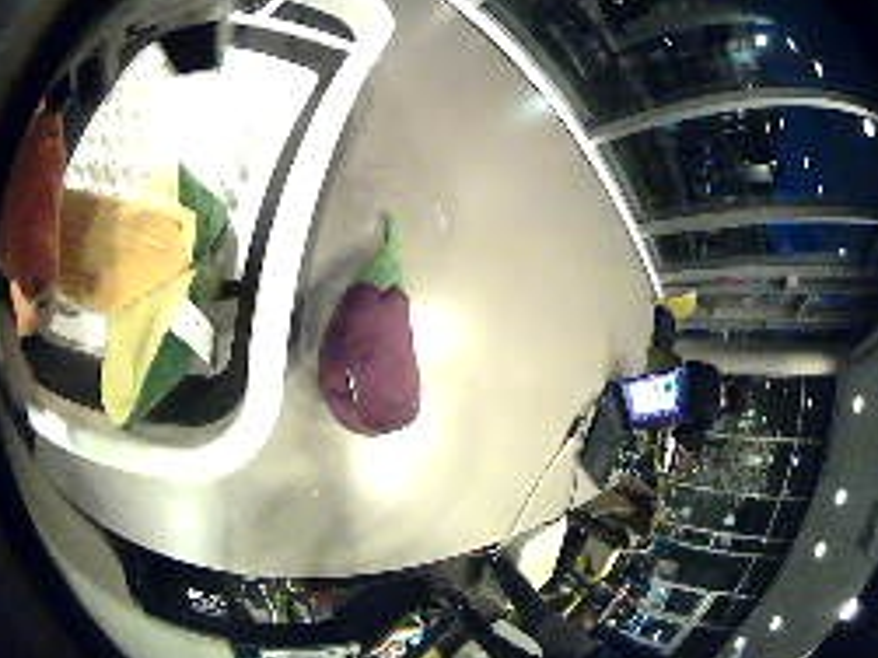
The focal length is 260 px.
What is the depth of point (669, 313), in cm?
200.7
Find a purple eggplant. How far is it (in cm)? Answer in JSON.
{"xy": [365, 362], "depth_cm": 18.9}
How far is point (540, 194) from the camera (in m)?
0.481
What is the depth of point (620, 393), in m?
0.738
